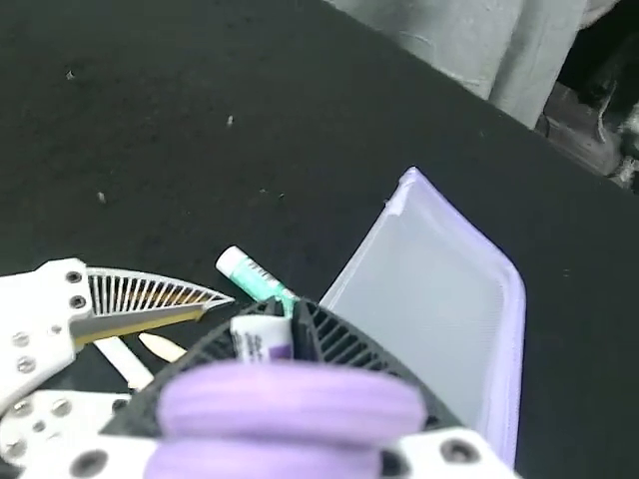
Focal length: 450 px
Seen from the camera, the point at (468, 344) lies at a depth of 32.0 cm.
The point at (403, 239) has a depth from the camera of 35.0 cm.
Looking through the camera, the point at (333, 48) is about 43.5 cm away.
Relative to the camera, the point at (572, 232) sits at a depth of 36.8 cm.
